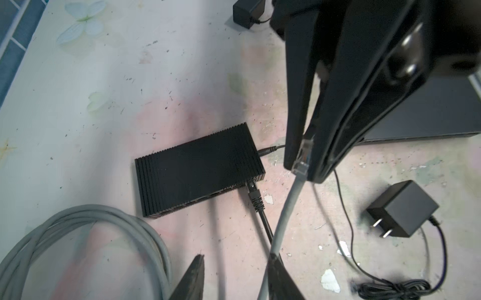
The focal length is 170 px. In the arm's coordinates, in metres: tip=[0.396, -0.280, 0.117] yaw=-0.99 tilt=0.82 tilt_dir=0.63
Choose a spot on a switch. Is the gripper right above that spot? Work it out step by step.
Switch: pixel (198, 169)
Where the gripper would land: (238, 243)
Error right in the image ~ -0.043 m
Error up in the image ~ 0.076 m
Image right, in the arm's axes = (cos(yaw), sin(yaw)) = (cos(-0.99), sin(-0.99)) = (0.549, -0.836)
Image up, in the arm's axes = (-sin(yaw), cos(yaw)) = (0.836, 0.549)
Move = error right * image right + error up * image up = -0.043 * (0.549, -0.836) + 0.076 * (0.836, 0.549) = (0.040, 0.078) m
Goal = tip + move = (0.396, -0.280) + (0.040, 0.078) = (0.436, -0.202) m
Distance to move = sqrt(0.040**2 + 0.078**2) = 0.088 m
Lined up (within 0.02 m)? 0.088 >= 0.02, so no
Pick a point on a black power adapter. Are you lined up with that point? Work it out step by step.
Black power adapter: pixel (402, 208)
Where the gripper would land: (238, 243)
Error right in the image ~ 0.175 m
Error up in the image ~ 0.033 m
Image right, in the arm's axes = (cos(yaw), sin(yaw)) = (cos(-0.99), sin(-0.99)) = (0.549, -0.836)
Image up, in the arm's axes = (-sin(yaw), cos(yaw)) = (0.836, 0.549)
Move = error right * image right + error up * image up = 0.175 * (0.549, -0.836) + 0.033 * (0.836, 0.549) = (0.124, -0.128) m
Goal = tip + move = (0.396, -0.280) + (0.124, -0.128) = (0.520, -0.408) m
Distance to move = sqrt(0.124**2 + (-0.128)**2) = 0.178 m
Lined up (within 0.02 m)? 0.178 >= 0.02, so no
